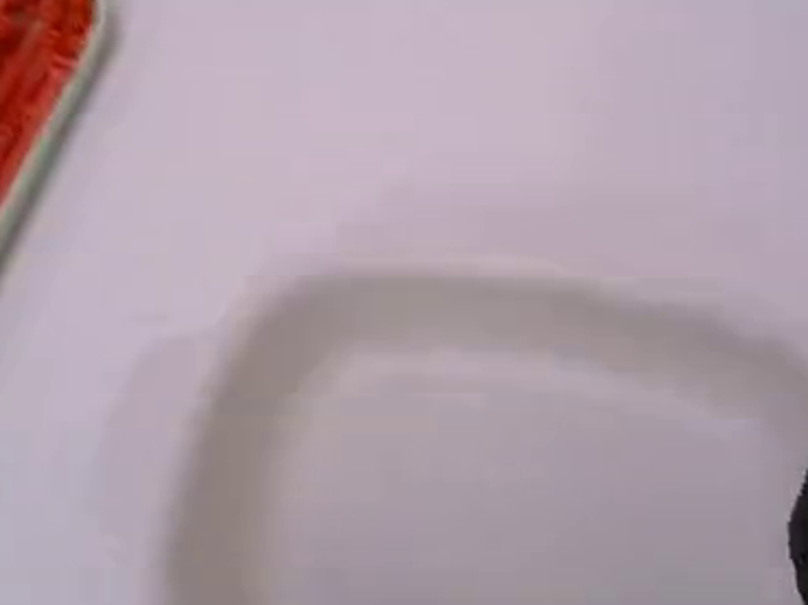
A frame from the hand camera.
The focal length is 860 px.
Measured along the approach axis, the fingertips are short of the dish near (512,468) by 0.133 m.
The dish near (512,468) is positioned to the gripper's right.
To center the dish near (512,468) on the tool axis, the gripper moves 0.039 m to the right and 0.121 m down.
